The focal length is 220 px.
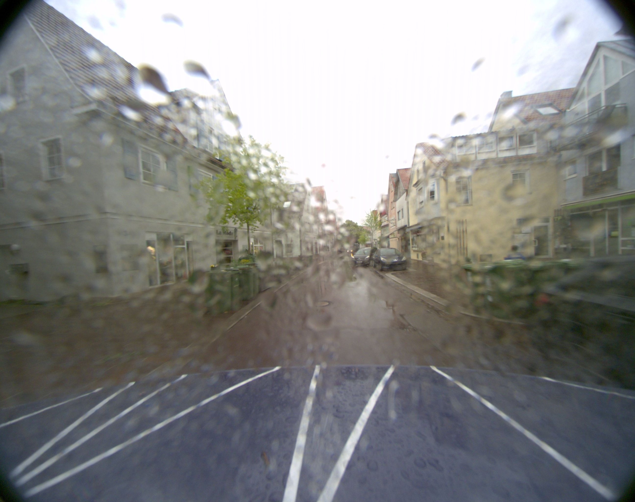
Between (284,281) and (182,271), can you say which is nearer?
(182,271)

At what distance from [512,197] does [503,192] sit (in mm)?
635

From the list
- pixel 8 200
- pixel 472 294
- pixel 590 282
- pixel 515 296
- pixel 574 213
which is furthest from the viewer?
pixel 574 213

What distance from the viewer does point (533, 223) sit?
13.8 meters

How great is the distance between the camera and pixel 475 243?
14.4 m

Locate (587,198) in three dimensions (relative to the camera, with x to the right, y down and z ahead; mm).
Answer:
(14136, -2877, 11724)

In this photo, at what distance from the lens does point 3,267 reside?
8665 millimetres

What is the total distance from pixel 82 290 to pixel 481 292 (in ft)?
38.7

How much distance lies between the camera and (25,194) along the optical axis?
7.82 meters

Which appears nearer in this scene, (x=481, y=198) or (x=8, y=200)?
(x=8, y=200)

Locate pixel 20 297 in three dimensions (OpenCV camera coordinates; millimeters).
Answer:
(-11068, 1641, 8290)

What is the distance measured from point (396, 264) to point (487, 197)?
7.23m

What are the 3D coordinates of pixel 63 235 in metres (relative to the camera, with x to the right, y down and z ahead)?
(-8.67, -0.62, 7.58)

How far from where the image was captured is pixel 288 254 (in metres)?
30.9

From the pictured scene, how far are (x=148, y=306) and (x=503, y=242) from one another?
18.7 meters

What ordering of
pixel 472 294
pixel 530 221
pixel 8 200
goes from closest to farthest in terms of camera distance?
pixel 472 294
pixel 8 200
pixel 530 221

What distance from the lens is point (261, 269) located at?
859 centimetres

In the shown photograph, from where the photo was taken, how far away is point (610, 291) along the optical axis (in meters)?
2.00

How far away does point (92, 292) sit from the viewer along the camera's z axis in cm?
736

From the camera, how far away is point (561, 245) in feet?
42.7

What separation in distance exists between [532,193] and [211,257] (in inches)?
761

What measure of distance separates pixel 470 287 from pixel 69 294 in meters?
12.3

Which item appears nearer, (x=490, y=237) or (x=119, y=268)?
(x=119, y=268)
